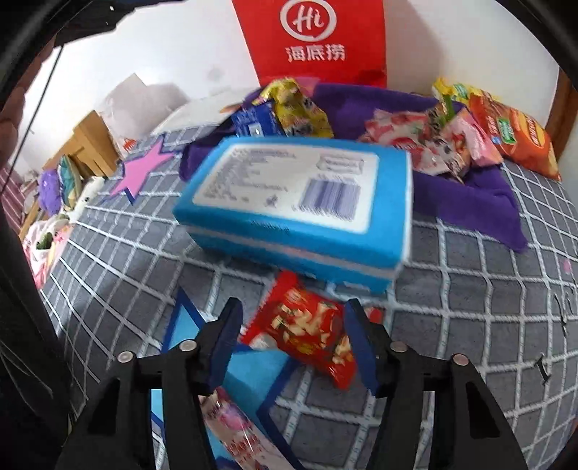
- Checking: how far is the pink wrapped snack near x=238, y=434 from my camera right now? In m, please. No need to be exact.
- The pink wrapped snack near x=238, y=434 sits about 0.09 m away.
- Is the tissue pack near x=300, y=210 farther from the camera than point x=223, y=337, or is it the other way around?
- It would be the tissue pack near x=300, y=210.
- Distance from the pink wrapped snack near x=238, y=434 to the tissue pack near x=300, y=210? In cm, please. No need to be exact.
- Looks like 13 cm.
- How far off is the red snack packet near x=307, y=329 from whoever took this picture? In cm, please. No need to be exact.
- Its depth is about 12 cm.
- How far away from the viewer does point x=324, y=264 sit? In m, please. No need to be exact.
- Its depth is about 0.13 m.
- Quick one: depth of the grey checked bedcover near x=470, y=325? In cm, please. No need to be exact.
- About 11 cm.
